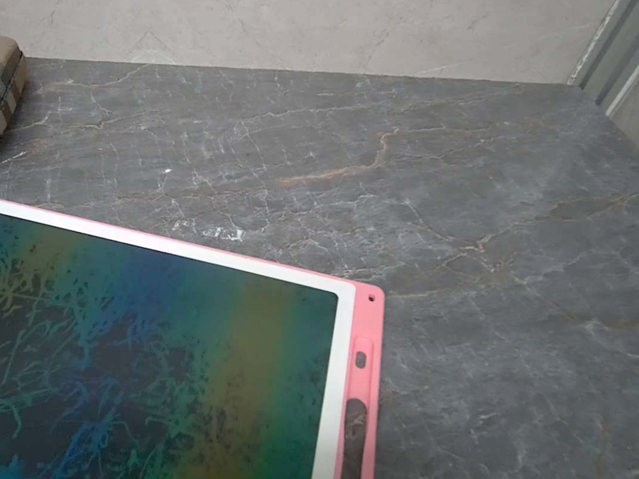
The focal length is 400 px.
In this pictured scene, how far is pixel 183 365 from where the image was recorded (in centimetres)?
17.6

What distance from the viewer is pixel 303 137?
0.33 m

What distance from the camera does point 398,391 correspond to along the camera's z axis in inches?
7.42

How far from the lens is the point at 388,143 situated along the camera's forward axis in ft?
1.12

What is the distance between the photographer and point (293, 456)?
0.16 m

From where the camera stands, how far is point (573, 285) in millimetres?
256

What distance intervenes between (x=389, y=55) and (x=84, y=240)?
1.105ft

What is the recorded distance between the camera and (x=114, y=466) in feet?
0.47

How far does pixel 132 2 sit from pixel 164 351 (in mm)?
345

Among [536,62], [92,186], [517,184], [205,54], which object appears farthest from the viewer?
[536,62]

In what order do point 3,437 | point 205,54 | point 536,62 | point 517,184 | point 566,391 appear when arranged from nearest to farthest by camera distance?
point 3,437 → point 566,391 → point 517,184 → point 205,54 → point 536,62

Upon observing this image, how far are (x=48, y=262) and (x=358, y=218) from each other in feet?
0.62

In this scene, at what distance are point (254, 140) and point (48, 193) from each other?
0.502 ft

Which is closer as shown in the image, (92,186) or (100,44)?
(92,186)

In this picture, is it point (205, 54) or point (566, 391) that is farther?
point (205, 54)

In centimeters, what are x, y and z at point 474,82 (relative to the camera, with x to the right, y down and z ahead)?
(15.3, -14.7, 44.9)

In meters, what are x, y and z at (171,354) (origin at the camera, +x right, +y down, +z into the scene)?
(-0.071, 0.051, 0.179)

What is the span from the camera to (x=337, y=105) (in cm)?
37.9

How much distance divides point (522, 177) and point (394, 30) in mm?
187

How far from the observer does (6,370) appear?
0.16m

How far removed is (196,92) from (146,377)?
271 millimetres

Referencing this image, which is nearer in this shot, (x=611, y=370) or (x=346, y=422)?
(x=346, y=422)

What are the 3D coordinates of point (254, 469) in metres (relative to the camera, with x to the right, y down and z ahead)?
(-0.027, 0.086, 0.151)
